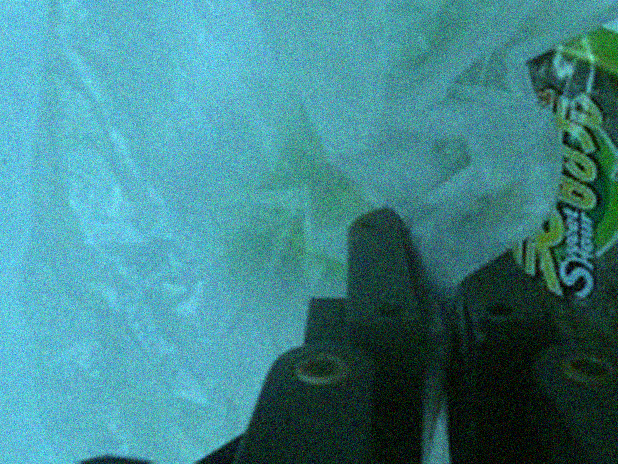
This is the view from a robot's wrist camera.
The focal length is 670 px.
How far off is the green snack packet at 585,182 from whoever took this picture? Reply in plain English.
The distance from the camera to the green snack packet at 585,182 comes out to 17.1 cm.
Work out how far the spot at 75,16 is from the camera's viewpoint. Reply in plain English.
The photo places the spot at 75,16 at a depth of 20.6 cm.
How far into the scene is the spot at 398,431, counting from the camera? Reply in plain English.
The z-distance from the camera to the spot at 398,431 is 7.7 cm.
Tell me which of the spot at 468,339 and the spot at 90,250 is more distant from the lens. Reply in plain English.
Between the spot at 468,339 and the spot at 90,250, the greater distance from the camera belongs to the spot at 90,250.
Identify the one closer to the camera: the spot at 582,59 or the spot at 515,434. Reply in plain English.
Between the spot at 582,59 and the spot at 515,434, the one that comes first in depth is the spot at 515,434.
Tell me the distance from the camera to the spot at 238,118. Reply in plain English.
The distance from the camera to the spot at 238,118 is 18.0 cm.
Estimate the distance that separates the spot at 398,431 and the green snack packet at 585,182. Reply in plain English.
The green snack packet at 585,182 lies at a distance from the spot at 398,431 of about 11.8 cm.
